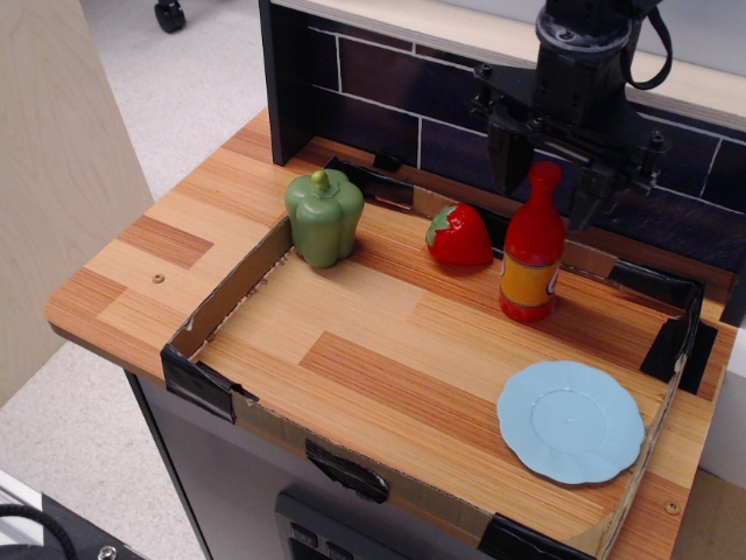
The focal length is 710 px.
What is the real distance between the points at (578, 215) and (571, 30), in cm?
10.2
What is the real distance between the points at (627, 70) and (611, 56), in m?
0.051
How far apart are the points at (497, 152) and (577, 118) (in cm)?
5.5
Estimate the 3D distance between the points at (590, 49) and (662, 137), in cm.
6.0
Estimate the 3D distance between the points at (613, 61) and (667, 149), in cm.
4.6
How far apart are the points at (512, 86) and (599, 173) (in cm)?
6.1
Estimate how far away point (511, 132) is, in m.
0.357
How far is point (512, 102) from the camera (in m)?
0.348
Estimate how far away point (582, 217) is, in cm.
36.6
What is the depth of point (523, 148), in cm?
38.3
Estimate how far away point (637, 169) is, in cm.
33.7
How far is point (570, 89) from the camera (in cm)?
31.7
